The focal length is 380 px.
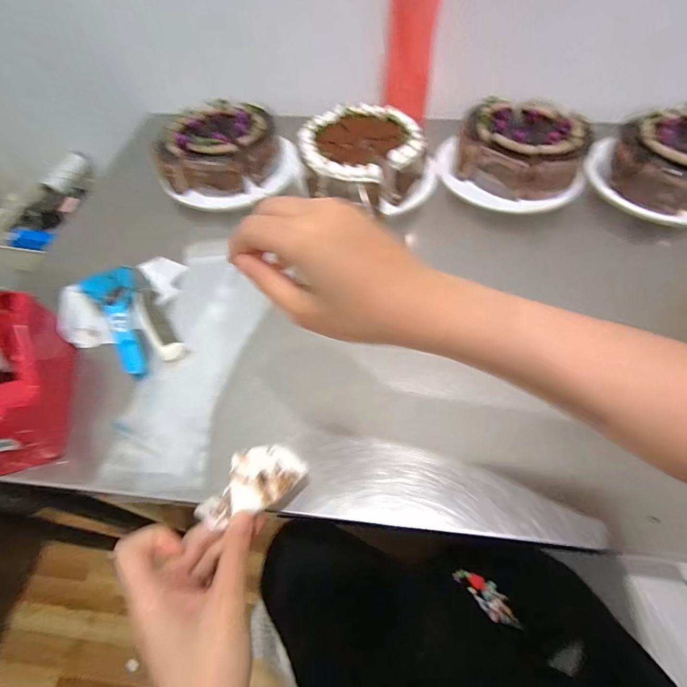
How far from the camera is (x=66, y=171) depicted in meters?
0.779

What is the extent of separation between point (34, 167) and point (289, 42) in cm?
71.8

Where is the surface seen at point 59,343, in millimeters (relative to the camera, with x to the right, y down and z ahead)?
(-304, 0, 408)

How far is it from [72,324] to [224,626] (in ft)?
1.212

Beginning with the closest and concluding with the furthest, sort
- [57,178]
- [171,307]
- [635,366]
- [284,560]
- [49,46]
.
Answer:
[635,366], [171,307], [284,560], [57,178], [49,46]

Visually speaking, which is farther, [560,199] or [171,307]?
[560,199]

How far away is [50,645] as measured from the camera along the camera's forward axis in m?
0.911

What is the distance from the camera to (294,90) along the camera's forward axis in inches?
43.73

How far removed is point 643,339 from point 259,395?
1.049 feet

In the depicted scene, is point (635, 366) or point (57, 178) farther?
point (57, 178)

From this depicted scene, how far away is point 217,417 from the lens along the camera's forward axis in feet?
1.257

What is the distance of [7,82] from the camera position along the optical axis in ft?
2.779

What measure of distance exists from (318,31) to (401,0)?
2.049 ft

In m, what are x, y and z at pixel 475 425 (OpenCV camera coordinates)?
(0.130, 0.081, 0.374)

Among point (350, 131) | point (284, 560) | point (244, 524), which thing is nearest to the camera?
point (244, 524)

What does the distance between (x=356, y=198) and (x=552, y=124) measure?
0.307 meters

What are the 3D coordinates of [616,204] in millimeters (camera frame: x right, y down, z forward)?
(389, -198, 543)

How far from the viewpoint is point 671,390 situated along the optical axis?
20.4cm

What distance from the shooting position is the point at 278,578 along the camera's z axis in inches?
19.21

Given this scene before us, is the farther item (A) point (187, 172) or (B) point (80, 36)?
(B) point (80, 36)

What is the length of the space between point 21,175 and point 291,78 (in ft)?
2.406

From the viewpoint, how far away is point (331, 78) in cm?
108.5

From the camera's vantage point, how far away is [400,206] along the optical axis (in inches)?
21.93
